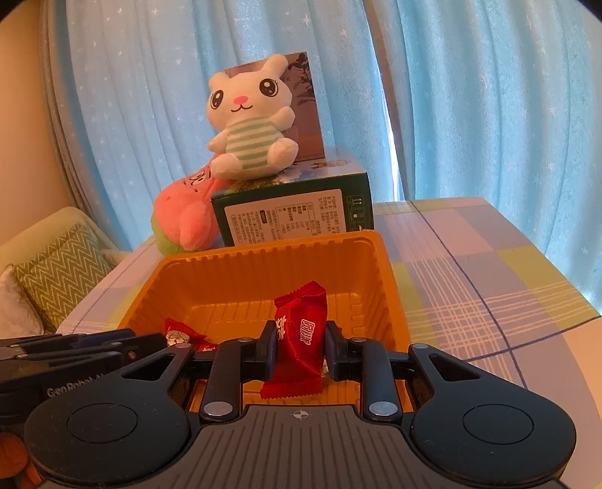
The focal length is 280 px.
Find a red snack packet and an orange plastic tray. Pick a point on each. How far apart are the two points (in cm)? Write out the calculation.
Red snack packet: pixel (300, 316), depth ≈ 13.0 cm
Orange plastic tray: pixel (222, 292), depth ≈ 33.7 cm
Offset in the image plane ≈ 9.6 cm
Depth offset = 33.7 − 13.0 = 20.7 cm
Distance = √(offset in the image plane² + depth offset²) = √(9.6² + 20.7²) = 22.8 cm
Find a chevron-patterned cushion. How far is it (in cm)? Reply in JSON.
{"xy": [66, 270], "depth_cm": 80.6}
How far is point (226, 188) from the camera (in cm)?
36.7
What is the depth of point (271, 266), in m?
0.314
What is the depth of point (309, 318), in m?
0.132
